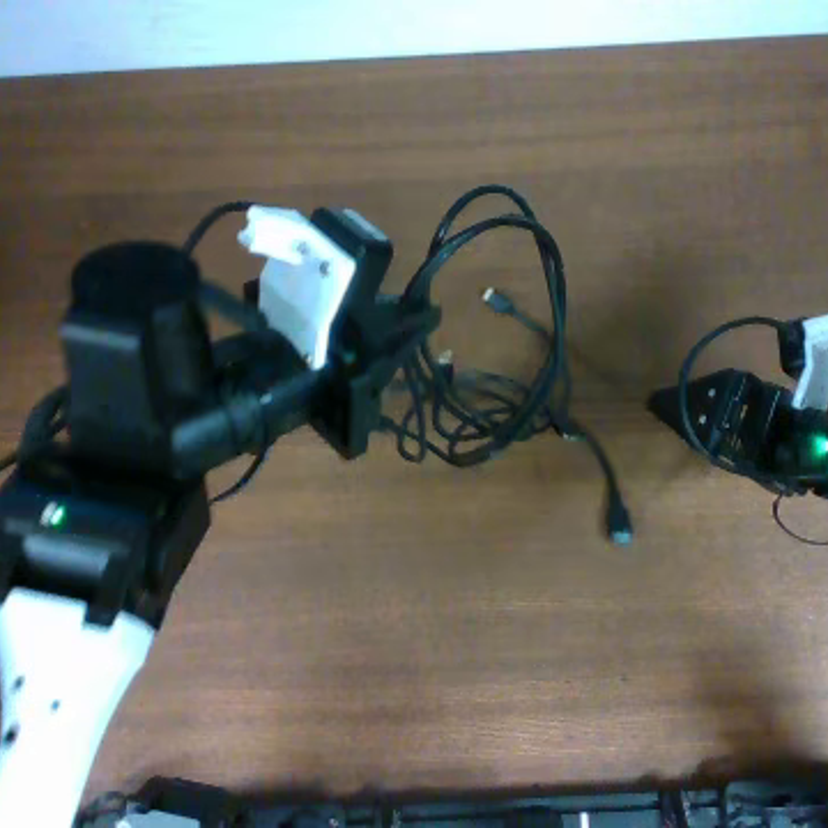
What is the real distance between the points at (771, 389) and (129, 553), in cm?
47.9
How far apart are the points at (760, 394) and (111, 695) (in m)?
0.495
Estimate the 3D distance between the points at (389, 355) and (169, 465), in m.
0.169
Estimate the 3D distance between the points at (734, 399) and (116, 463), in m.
0.437
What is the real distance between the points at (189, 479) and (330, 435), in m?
0.108
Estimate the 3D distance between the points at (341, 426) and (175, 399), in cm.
10.2
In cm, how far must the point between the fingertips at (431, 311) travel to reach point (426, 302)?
0.9
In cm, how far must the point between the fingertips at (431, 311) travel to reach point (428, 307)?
1.4
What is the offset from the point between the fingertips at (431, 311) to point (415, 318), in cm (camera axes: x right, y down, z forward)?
-0.8, 0.6, -2.2
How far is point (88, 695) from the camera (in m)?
0.440
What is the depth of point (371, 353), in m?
0.552
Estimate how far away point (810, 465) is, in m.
0.753
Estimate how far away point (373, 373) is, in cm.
55.3
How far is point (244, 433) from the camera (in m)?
0.541
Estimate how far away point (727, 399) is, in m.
0.753
